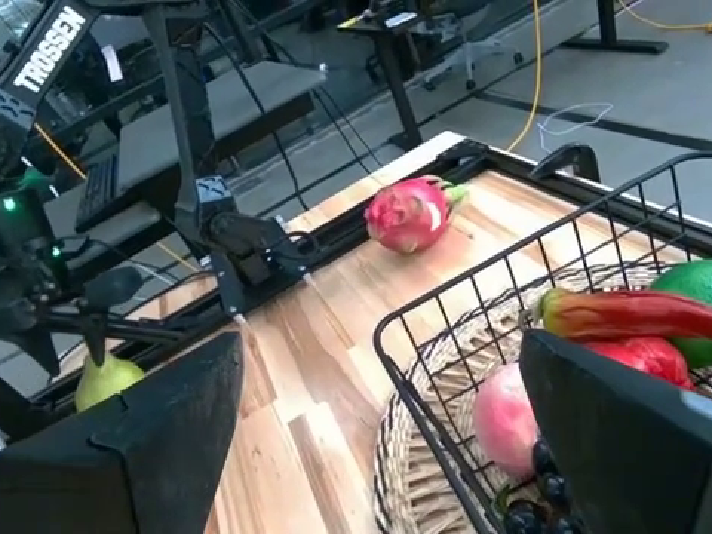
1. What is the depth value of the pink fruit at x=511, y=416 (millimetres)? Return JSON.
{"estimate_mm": 320}
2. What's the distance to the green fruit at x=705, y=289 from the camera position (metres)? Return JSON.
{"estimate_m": 0.334}
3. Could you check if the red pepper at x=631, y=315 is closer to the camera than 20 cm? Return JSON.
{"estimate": false}
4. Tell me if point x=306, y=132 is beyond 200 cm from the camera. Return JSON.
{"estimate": true}
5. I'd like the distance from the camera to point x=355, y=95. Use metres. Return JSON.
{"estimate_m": 3.655}
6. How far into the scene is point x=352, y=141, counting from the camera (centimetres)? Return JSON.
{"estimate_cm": 335.5}
